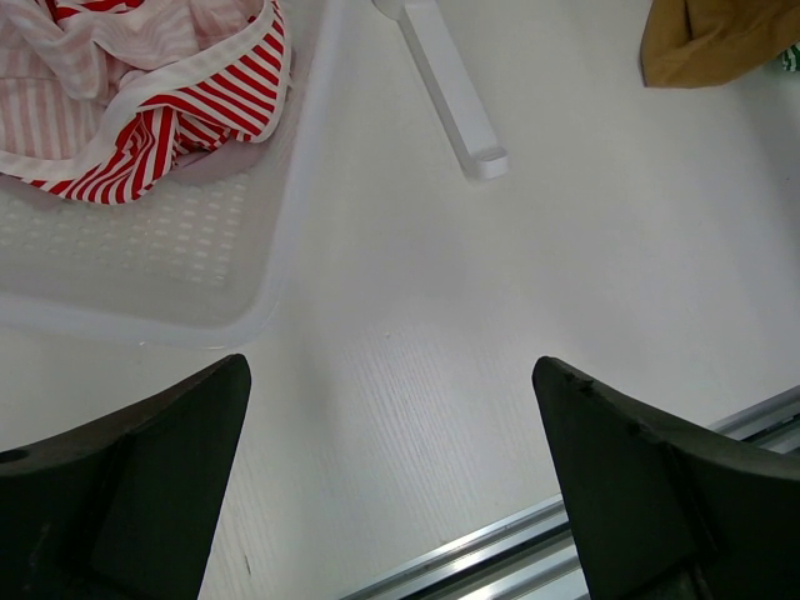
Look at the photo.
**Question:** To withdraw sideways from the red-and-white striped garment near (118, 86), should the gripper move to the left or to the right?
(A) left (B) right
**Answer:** B

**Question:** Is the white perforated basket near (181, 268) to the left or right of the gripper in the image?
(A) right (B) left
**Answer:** B

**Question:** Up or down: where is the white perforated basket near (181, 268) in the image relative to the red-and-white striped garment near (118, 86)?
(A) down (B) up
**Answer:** A

